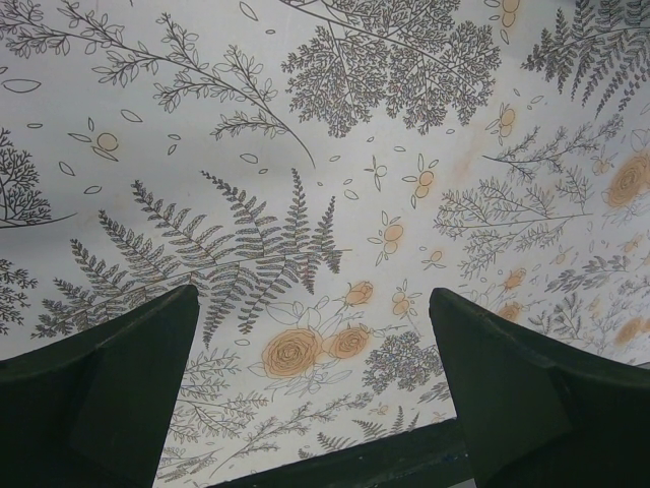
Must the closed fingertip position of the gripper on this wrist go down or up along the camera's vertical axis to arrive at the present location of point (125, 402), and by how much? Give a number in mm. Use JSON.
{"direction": "down", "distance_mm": 19}

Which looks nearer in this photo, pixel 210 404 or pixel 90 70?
pixel 90 70

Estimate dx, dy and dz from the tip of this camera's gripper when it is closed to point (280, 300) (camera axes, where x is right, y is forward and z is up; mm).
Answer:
(-19, 81, -12)

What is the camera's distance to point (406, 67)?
0.193 meters

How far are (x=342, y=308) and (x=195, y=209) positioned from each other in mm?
113

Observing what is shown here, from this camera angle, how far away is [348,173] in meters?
0.209

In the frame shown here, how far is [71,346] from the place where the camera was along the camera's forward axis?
8.8cm

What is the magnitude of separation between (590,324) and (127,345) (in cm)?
44.2

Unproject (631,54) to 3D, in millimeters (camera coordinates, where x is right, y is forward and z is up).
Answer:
(196, 246, 121)

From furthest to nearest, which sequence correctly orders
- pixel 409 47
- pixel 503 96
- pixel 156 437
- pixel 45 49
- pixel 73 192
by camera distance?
pixel 503 96, pixel 409 47, pixel 73 192, pixel 45 49, pixel 156 437

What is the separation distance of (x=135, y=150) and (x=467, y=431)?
0.159 meters

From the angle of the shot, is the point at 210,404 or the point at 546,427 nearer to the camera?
the point at 546,427

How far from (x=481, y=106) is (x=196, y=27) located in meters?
0.155

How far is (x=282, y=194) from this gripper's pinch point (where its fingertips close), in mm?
69

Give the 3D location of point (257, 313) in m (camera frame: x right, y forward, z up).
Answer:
(-0.034, 0.228, -0.038)

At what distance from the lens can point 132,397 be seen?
9.9 centimetres

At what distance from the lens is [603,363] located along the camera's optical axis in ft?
0.258

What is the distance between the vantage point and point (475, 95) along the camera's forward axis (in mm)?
216

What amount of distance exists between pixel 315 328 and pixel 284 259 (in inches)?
2.28

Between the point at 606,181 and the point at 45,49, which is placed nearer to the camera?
the point at 45,49

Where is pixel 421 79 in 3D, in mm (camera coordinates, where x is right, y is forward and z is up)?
(53, 199, 84)

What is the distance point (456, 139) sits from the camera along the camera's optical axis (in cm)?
22.5

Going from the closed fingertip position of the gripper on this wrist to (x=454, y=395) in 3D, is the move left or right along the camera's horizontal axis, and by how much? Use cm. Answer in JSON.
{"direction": "right", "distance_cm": 4.5}

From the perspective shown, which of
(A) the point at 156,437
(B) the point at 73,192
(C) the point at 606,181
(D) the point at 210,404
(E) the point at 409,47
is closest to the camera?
(A) the point at 156,437

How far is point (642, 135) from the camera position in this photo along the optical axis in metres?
0.287

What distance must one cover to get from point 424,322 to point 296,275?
0.117 metres

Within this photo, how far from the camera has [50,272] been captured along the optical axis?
174 millimetres
